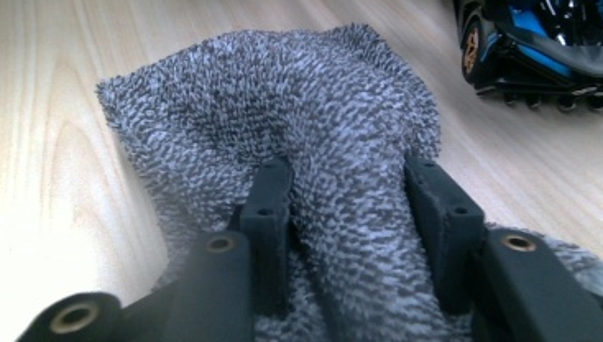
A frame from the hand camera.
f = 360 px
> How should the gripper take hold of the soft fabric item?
Pinch a fold between the fingers.
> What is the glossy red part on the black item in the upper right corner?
The glossy part is blue, not red.
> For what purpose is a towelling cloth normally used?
It is normally used for wiping or drying surfaces.
> I want to know how far the grey terry cloth located at (280, 91) is from the camera.
Its depth is about 101 mm.
> Give an estimate of the distance between the grey terry cloth located at (280, 91) and point (557, 158).
About 112 mm apart.
